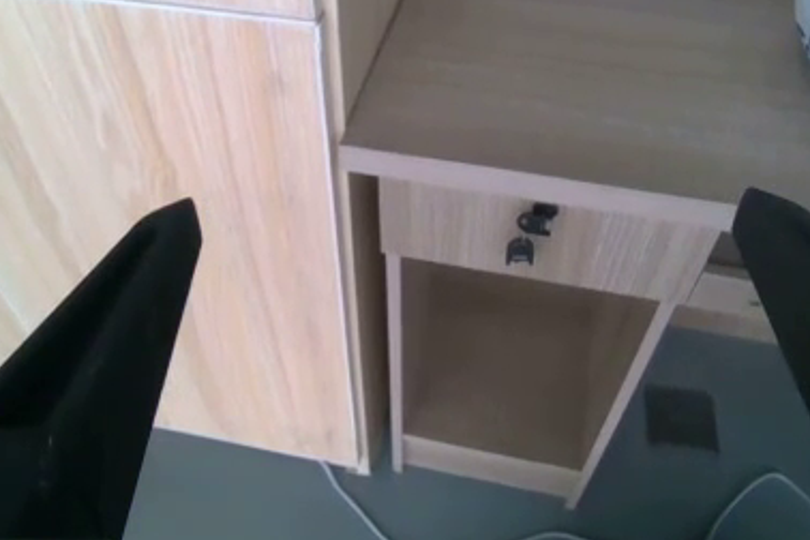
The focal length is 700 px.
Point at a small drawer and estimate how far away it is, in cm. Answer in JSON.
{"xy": [635, 256], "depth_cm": 61.6}
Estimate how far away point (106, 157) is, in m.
0.68
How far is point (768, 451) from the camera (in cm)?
114.4
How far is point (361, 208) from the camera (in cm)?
68.2
